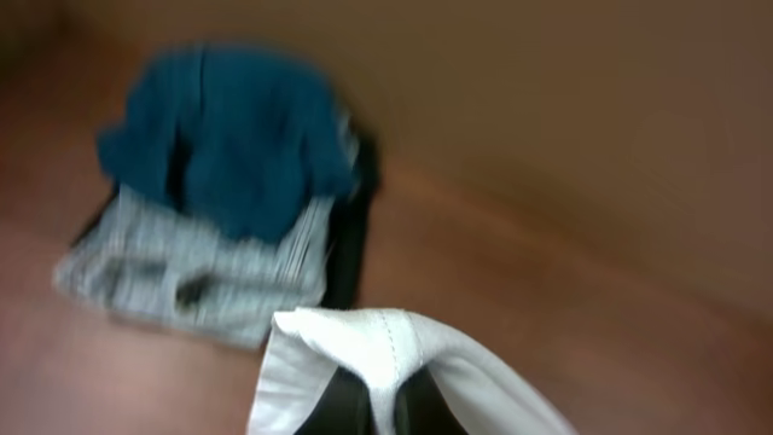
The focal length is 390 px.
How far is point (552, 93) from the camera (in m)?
0.377
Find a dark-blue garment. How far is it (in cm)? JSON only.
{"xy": [224, 146], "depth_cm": 35.4}
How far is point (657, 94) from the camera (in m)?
0.341
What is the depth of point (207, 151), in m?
0.348
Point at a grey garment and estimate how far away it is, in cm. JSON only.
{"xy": [153, 251], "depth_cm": 33.7}
